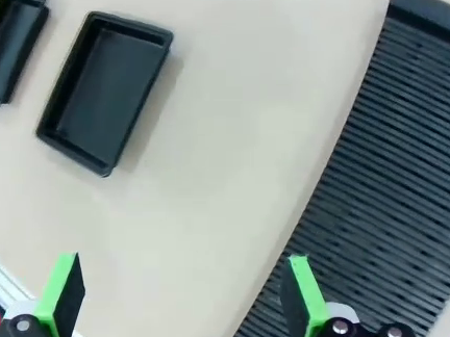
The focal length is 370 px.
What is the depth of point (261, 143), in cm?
39.4
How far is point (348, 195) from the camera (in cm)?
33.3
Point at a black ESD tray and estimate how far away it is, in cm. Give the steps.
Location: (115, 61)
Edges: (70, 157), (133, 21)
Apparent span = √((133 - 70)² + (157 - 21)²) = 150 px
Actual span ≈ 19.0 cm
Depth = focal length · actual span / apparent span = 370 · 19.0 / 150 = 46.9 cm
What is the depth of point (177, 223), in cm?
42.3
